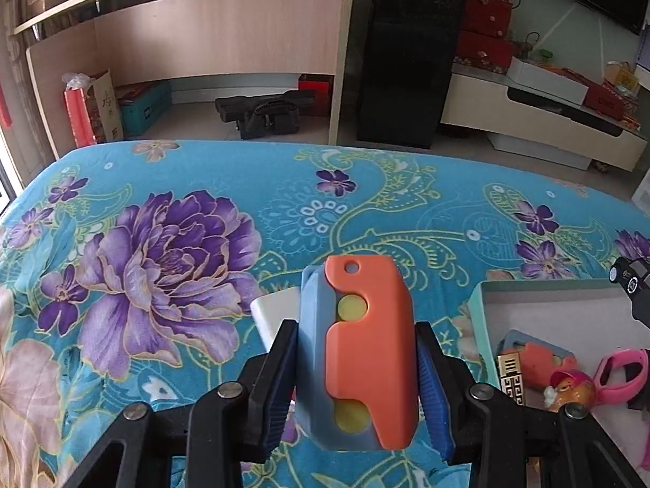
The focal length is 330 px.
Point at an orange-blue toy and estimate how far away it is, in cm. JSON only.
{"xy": [357, 347], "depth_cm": 9.7}
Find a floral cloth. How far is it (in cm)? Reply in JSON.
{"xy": [161, 241], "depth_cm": 27.8}
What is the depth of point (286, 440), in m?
0.18
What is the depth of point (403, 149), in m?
1.30
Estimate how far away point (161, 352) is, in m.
0.20
